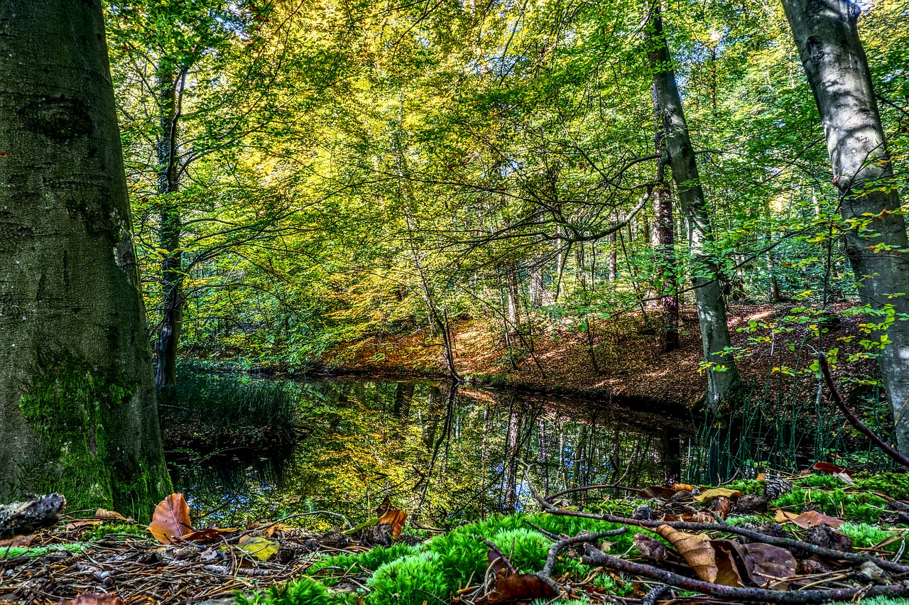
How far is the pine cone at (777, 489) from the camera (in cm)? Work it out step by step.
Endpoints: (762, 495), (791, 483)
Real span ≈ 12.4 cm
Span in pixels = √((791 − 762)² + (495 − 483)²) = 31 px
Focal length ≈ 390 px
Depth = focal length × real span ÷ span in pixels = 390 × 12.4 ÷ 31 = 156.0 cm
